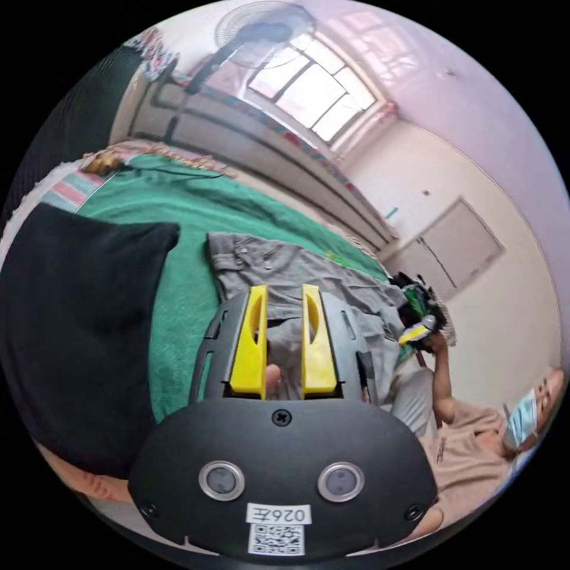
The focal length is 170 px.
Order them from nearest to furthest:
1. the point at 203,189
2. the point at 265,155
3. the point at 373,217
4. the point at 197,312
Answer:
the point at 197,312 < the point at 203,189 < the point at 265,155 < the point at 373,217

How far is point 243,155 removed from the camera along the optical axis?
1126 mm

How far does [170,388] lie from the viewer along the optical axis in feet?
0.540

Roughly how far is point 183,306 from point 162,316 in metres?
0.042

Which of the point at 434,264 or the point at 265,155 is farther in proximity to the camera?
the point at 434,264

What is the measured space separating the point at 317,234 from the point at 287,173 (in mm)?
1040

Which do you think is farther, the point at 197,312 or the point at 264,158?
the point at 264,158

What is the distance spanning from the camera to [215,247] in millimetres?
343

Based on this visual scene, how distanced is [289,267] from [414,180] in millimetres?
4014

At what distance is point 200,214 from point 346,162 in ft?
15.515

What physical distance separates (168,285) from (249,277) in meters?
0.158

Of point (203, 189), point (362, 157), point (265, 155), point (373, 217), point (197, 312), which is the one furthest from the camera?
point (362, 157)

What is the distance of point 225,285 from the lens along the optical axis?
1.002 feet

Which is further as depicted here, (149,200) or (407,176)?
(407,176)

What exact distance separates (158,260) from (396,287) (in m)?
1.281

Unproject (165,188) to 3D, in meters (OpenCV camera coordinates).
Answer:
(-0.375, -0.314, 0.373)

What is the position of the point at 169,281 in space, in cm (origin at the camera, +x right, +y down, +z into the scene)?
(-21.4, -1.6, 25.8)

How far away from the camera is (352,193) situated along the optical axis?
1.814 metres

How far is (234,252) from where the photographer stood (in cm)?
37.4

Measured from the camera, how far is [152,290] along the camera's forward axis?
0.180 metres

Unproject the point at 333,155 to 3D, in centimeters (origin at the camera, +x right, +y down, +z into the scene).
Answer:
(115.1, -339.6, 328.3)

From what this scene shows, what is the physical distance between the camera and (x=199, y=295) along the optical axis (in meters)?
0.286

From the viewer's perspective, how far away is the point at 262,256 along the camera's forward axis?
16.70 inches
